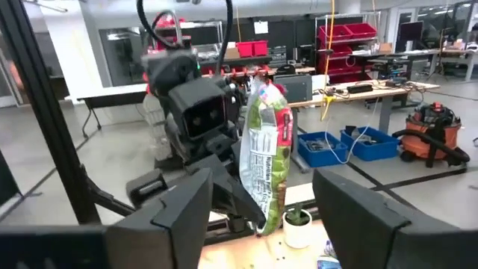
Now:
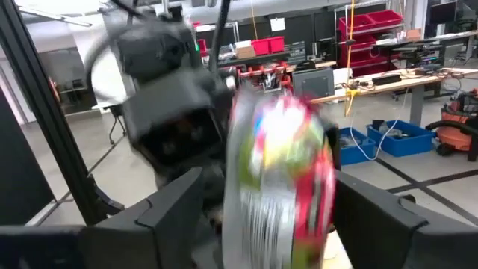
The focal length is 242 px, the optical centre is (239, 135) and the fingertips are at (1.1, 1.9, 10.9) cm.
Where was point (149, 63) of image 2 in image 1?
[168, 75]
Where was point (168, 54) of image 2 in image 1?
[179, 70]
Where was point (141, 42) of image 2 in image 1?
[163, 60]
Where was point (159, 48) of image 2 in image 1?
[173, 65]
